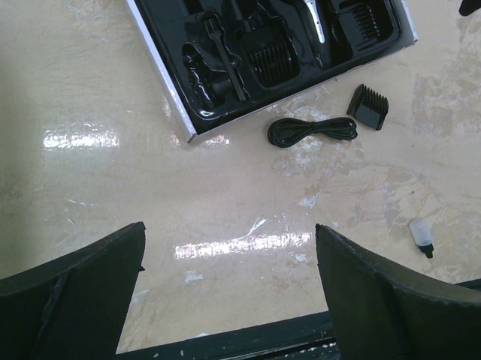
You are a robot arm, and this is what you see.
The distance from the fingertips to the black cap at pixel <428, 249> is 0.354 m.
